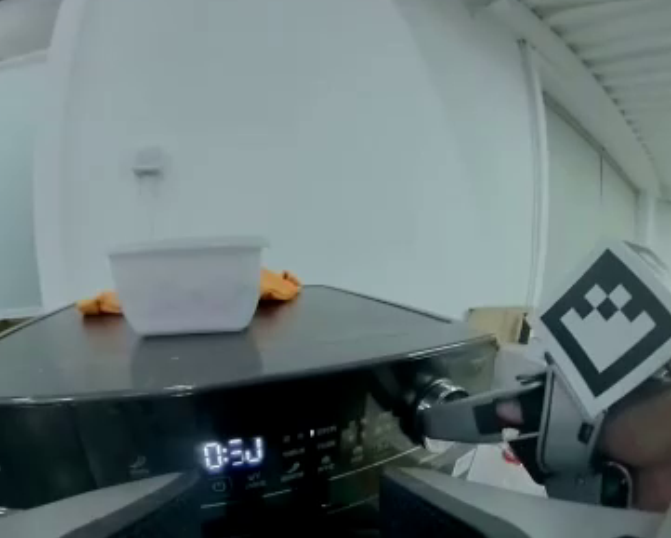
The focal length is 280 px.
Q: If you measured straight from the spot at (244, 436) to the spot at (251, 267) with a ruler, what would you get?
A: approximately 0.157 meters
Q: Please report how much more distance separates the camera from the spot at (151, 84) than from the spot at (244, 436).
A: approximately 0.596 meters
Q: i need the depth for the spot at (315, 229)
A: approximately 0.998 meters
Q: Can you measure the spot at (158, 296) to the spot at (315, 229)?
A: approximately 0.784 meters
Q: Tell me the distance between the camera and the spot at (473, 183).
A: approximately 1.331 meters
